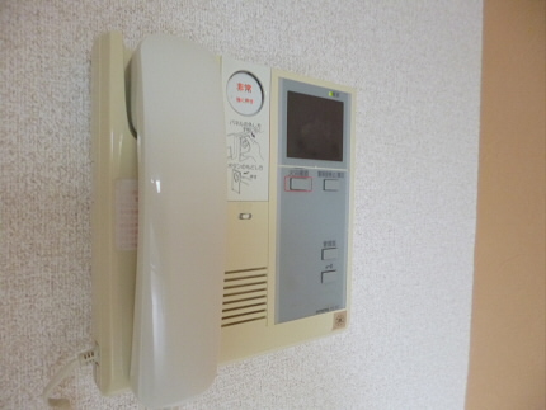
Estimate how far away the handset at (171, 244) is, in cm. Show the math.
Edges: (178, 39), (176, 405)
Real size ≈ 22.8 cm
Size in the image = √((178 − 176)² + (405 − 39)²) = 366 px
Focal length ≈ 380 px
Distance = focal length × real size / size in the image = 380 × 22.8 / 366 = 23.7 cm
